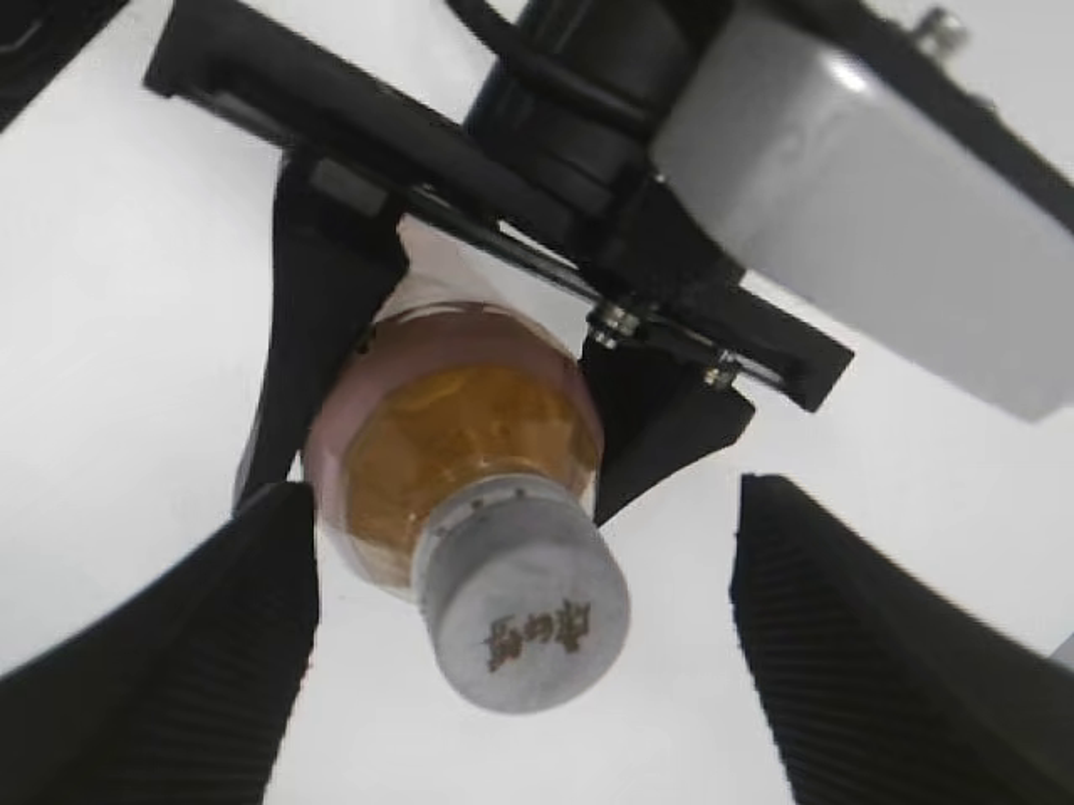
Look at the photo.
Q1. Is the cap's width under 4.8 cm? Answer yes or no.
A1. Yes.

